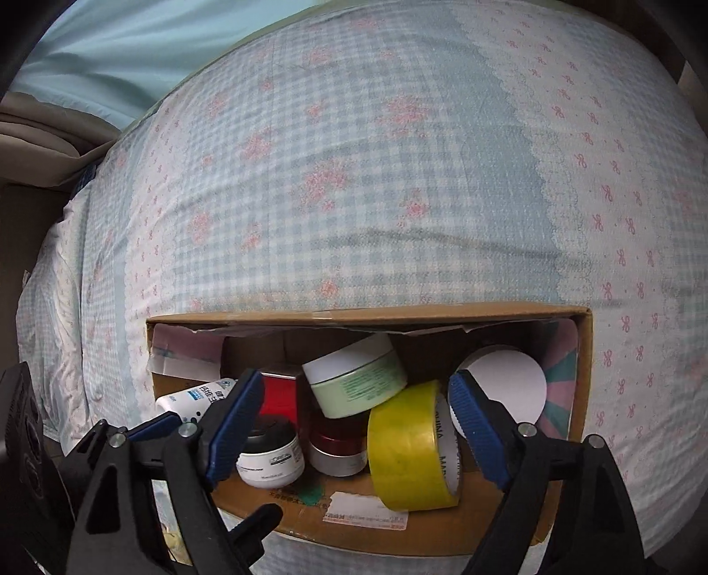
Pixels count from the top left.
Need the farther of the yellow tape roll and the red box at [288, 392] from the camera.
The red box, by depth.

